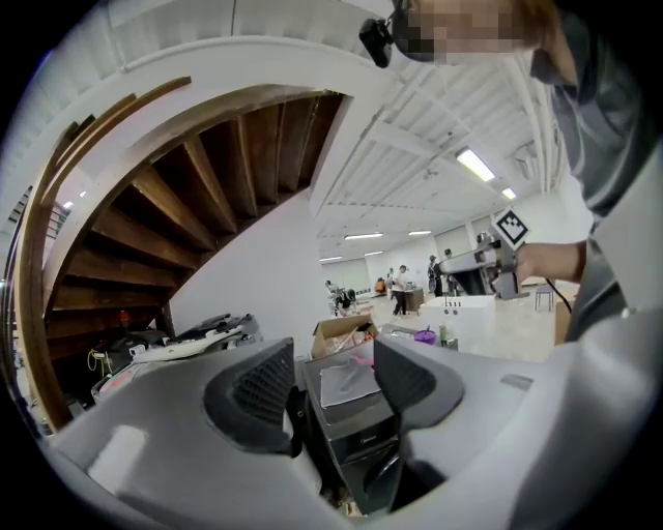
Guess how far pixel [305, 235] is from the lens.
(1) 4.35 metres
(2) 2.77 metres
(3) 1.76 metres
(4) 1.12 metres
3
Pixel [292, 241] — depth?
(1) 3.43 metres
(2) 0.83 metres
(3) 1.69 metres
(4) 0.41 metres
3
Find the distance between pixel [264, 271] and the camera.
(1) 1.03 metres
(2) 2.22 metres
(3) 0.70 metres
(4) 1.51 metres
4
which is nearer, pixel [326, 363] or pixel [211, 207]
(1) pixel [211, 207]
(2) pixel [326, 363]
2
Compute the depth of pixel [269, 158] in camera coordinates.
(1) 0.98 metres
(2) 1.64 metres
1
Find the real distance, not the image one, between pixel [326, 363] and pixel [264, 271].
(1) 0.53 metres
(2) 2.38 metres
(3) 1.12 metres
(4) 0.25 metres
3
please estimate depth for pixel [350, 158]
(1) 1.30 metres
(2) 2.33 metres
1
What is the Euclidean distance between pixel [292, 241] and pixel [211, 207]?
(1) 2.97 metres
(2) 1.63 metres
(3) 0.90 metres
3
